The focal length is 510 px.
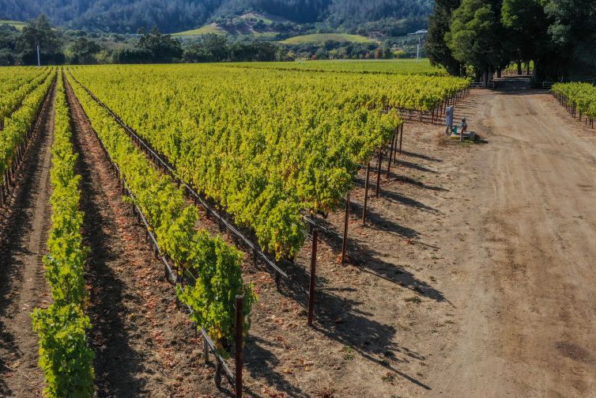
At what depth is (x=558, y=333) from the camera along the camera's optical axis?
1052cm

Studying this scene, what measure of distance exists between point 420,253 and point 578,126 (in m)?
28.3

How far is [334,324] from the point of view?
10969mm

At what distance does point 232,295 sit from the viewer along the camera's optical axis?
29.3 feet

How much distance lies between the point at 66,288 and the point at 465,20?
64997 mm

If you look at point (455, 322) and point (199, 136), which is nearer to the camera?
point (455, 322)

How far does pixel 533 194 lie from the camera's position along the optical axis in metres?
20.4

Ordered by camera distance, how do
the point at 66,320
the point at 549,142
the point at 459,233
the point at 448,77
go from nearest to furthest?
the point at 66,320, the point at 459,233, the point at 549,142, the point at 448,77

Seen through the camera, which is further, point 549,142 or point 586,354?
point 549,142

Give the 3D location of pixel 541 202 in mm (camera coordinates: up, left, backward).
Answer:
(-147, -8993, -19244)

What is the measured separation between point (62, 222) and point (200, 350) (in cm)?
451

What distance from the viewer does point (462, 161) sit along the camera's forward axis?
87.1 feet

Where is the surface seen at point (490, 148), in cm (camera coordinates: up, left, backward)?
(290, -1101, -2980)

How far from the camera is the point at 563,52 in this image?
6345cm

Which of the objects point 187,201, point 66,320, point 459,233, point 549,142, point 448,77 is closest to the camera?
point 66,320

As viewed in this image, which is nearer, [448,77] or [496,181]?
[496,181]

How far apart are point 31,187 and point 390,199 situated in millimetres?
14829

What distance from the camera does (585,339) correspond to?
10316mm

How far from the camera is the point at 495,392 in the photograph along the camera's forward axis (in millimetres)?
8765

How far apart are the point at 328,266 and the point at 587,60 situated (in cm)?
6028

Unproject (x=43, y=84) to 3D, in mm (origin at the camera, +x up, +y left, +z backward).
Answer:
(15134, 33567, -67214)

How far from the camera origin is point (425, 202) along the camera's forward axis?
19.6 meters

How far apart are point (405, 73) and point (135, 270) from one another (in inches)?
2855
